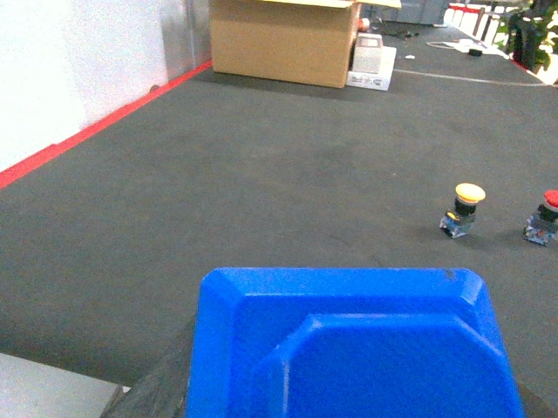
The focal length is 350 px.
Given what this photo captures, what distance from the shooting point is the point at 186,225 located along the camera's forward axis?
0.54m

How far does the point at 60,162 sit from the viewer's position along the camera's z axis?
68.5 cm

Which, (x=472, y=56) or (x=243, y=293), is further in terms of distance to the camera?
(x=472, y=56)

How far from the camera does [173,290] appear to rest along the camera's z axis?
0.44m

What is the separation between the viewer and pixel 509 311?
0.44 meters

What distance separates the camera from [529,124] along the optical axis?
3.314ft

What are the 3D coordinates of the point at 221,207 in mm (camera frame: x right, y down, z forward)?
(-110, -17, 585)

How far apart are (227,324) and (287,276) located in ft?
0.05

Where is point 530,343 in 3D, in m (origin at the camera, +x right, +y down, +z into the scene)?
(0.277, 0.144, 0.400)

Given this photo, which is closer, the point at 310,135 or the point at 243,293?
the point at 243,293

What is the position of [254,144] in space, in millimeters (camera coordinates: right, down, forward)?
(-75, -166, 793)

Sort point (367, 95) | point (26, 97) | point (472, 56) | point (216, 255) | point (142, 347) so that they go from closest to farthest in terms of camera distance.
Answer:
point (142, 347) → point (216, 255) → point (26, 97) → point (367, 95) → point (472, 56)

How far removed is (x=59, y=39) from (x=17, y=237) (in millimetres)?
453

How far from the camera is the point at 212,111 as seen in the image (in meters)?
0.95

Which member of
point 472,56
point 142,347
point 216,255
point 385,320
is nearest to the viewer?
point 385,320

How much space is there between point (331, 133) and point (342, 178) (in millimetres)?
228

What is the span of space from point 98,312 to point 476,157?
80.8cm

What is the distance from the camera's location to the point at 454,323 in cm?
6.2

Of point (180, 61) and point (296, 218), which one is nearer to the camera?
point (296, 218)

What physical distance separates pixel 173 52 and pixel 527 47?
5.559ft

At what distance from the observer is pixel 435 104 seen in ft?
3.62

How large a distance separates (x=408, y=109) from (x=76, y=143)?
0.89 m

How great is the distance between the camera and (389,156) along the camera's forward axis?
784 mm
